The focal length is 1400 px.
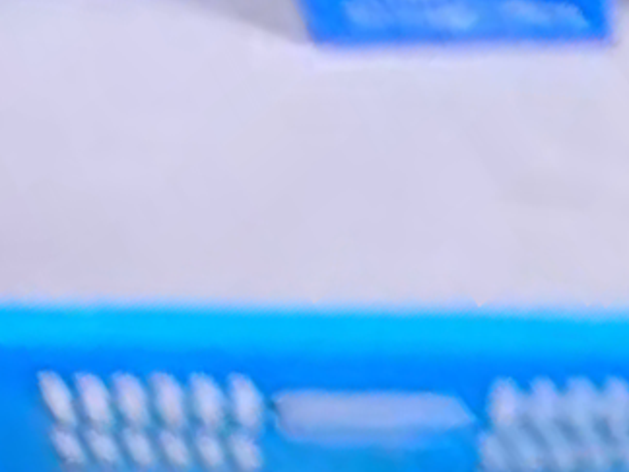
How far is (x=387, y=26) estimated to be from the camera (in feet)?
9.634

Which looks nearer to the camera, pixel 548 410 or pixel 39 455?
pixel 548 410

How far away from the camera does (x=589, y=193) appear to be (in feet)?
7.649

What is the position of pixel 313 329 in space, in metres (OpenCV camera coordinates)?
(0.000, 0.044, 0.657)

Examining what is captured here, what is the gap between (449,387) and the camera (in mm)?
691

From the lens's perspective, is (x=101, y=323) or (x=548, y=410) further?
(x=548, y=410)

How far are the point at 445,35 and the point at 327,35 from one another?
24.8cm

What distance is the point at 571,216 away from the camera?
2.337 m

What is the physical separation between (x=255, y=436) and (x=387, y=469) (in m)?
0.080

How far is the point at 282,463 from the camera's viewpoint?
75.6 cm

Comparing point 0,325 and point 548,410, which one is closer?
point 0,325

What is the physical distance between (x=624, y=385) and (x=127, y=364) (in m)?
0.243

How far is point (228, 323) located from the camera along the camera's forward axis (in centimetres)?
64.6

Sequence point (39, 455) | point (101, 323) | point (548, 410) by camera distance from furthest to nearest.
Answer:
point (39, 455) > point (548, 410) > point (101, 323)

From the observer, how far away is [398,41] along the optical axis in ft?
9.591

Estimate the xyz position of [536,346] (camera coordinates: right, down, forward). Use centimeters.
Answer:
(10.7, 5.3, 67.1)

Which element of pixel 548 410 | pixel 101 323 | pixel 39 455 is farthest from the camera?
pixel 39 455

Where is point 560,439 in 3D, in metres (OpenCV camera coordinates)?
(0.127, 0.105, 0.721)

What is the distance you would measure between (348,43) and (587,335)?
7.696ft

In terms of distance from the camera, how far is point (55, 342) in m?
0.643

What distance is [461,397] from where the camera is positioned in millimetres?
697

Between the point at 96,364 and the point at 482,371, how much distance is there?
0.615 feet

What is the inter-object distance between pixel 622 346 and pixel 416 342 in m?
0.101
